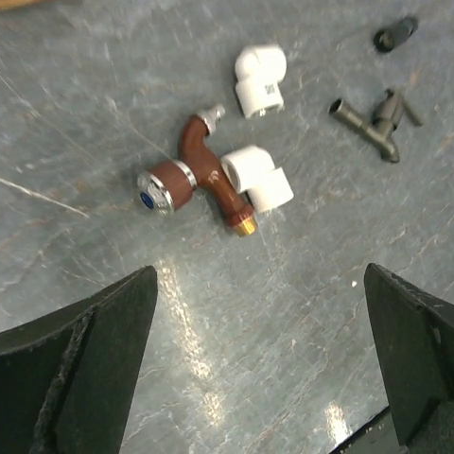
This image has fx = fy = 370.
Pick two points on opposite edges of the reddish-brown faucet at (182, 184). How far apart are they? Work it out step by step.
Actual size ≈ 6.9 cm
Opposite edges: (141, 197), (223, 173)
Apparent size = √((223 - 141)² + (197 - 173)²) = 85 px
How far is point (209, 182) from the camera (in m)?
0.301
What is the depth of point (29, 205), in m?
0.253
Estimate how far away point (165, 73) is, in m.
0.311
